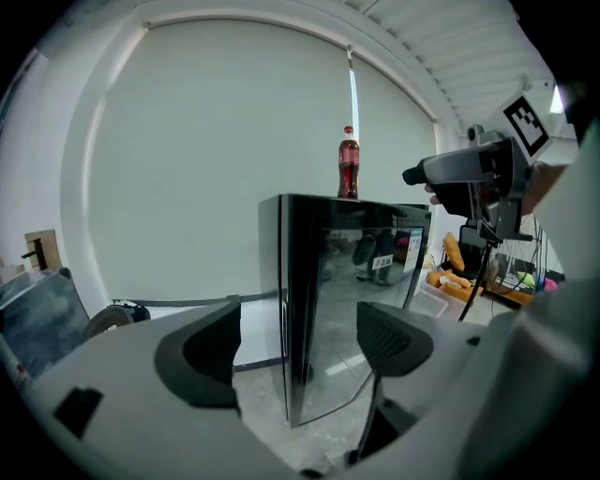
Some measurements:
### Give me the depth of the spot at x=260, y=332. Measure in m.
The spot at x=260, y=332 sits about 0.677 m away.

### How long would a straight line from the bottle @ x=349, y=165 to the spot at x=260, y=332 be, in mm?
About 871 mm, straight-line.

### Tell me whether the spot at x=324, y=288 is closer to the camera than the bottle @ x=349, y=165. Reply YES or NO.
YES

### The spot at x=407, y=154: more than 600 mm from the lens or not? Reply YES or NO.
YES

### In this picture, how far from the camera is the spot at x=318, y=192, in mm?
Roughly 815 mm from the viewpoint.

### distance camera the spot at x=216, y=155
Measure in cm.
56.5 cm from the camera.

